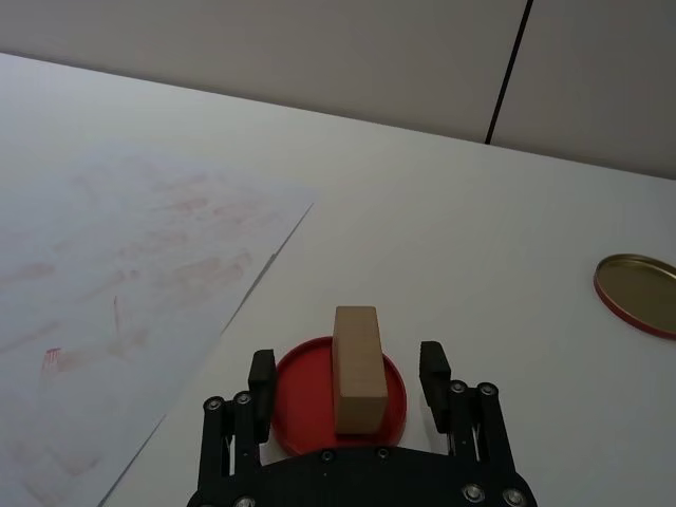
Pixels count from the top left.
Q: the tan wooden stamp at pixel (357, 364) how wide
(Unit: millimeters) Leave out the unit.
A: 22
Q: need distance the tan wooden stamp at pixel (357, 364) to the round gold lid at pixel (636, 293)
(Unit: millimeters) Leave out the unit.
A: 196
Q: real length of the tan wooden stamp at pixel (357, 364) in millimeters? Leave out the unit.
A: 55
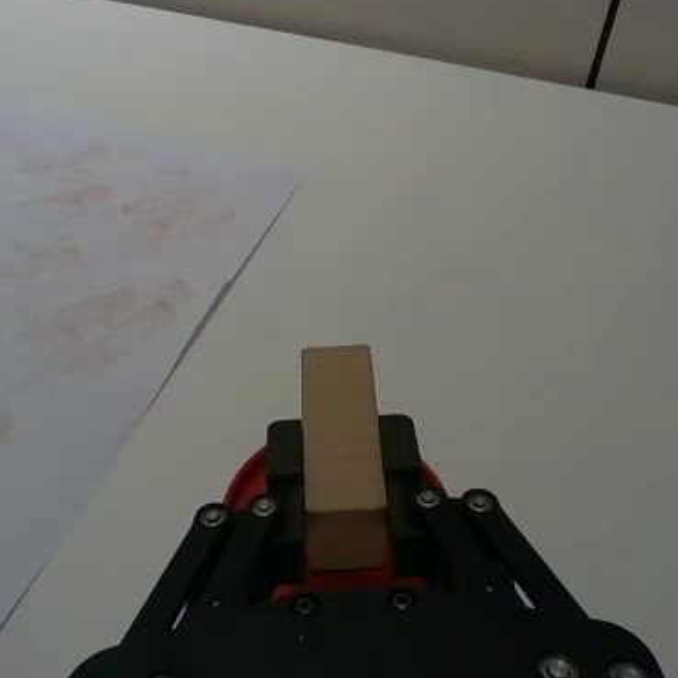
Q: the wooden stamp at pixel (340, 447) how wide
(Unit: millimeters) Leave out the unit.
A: 17
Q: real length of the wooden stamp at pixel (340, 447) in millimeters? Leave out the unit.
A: 53
